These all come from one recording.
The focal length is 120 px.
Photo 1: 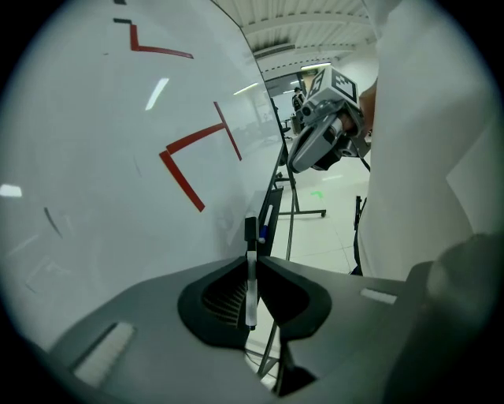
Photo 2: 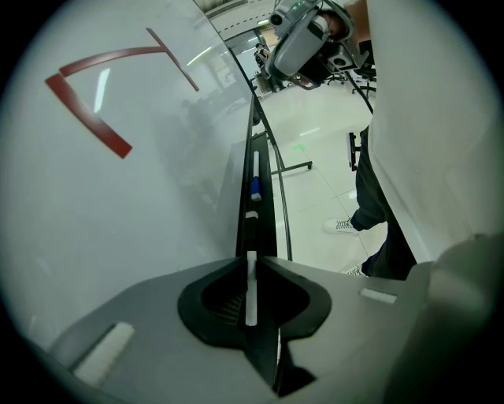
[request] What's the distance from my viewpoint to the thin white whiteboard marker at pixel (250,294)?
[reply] 101 millimetres
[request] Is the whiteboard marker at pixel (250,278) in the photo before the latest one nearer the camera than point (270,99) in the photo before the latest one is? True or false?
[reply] true
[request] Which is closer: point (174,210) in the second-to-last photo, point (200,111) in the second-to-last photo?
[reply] point (174,210) in the second-to-last photo
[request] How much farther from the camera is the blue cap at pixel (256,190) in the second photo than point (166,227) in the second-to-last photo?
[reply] 76 millimetres
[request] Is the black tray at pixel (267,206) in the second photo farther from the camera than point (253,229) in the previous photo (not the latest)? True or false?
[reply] true
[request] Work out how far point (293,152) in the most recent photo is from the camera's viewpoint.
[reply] 1497 millimetres
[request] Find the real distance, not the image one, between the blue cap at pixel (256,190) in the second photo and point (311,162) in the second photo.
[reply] 1291 millimetres
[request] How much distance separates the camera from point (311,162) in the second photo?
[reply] 1215 millimetres
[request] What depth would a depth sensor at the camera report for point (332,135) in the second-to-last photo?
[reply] 140 millimetres
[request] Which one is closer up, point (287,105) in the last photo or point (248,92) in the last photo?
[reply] point (248,92) in the last photo
